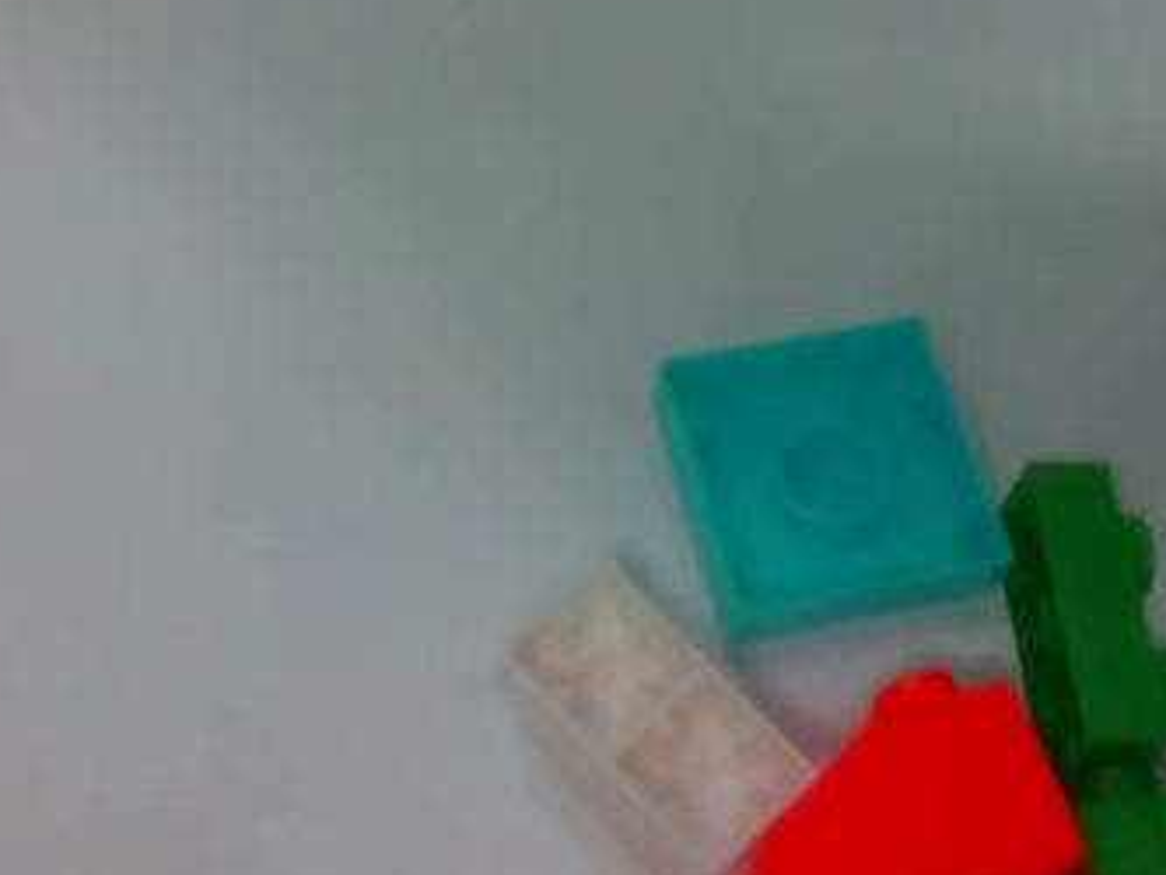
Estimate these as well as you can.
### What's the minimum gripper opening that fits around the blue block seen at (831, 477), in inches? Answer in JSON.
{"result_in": 1.3}

